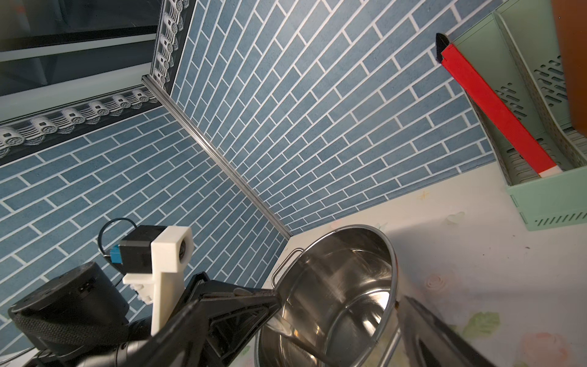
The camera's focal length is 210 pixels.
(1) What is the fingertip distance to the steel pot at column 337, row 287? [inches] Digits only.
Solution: 15.9
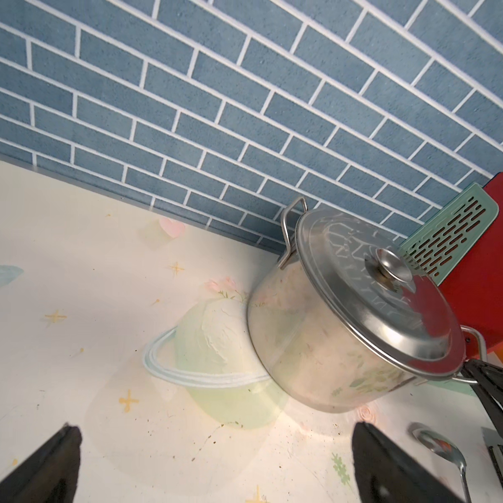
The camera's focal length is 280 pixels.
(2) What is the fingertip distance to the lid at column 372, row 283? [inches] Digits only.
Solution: 12.4
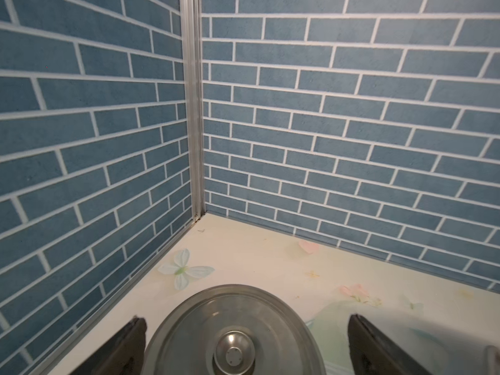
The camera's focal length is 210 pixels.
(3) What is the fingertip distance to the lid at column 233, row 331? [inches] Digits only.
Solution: 11.7
